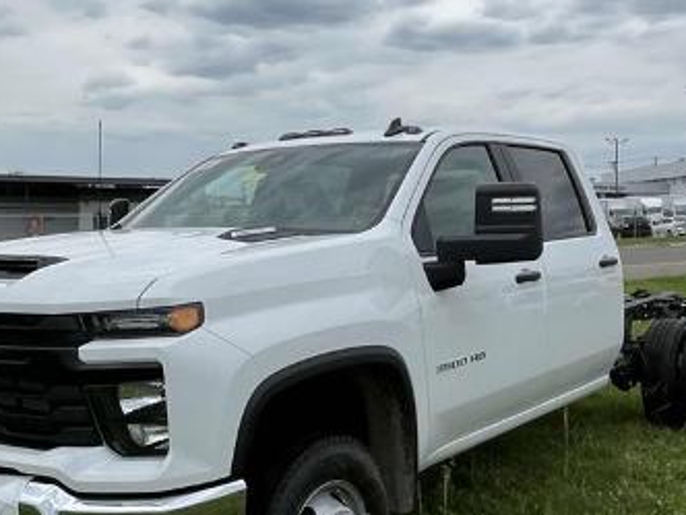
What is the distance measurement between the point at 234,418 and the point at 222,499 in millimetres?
233

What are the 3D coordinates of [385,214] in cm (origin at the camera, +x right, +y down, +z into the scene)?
(17, -17, 403)

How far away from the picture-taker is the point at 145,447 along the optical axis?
2.92 m

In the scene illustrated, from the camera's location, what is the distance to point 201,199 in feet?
15.7

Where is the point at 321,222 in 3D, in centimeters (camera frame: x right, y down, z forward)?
(-9, -14, 418)

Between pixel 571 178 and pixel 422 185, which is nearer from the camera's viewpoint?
pixel 422 185

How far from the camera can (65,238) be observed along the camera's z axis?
414cm

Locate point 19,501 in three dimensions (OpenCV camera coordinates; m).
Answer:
(-0.93, 0.70, 2.88)

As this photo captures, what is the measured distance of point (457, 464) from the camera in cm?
568

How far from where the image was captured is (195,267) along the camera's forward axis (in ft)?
9.99

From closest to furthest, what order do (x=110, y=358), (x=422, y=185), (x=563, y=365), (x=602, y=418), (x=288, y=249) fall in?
(x=110, y=358)
(x=288, y=249)
(x=422, y=185)
(x=563, y=365)
(x=602, y=418)

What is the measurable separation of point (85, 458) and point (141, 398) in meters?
0.24

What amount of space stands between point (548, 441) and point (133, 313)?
400 centimetres

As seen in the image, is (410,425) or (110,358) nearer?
(110,358)

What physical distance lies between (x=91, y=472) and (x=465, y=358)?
1.81 m

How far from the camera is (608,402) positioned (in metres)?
7.57

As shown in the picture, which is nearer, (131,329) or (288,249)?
(131,329)

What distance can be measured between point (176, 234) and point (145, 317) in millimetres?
1154

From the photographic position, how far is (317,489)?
3398 mm

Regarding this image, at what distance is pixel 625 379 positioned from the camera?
21.6ft

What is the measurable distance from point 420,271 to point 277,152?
1.33 m

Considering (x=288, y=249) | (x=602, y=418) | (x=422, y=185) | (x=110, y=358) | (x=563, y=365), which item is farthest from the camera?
(x=602, y=418)

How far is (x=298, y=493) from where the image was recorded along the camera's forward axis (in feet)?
10.8
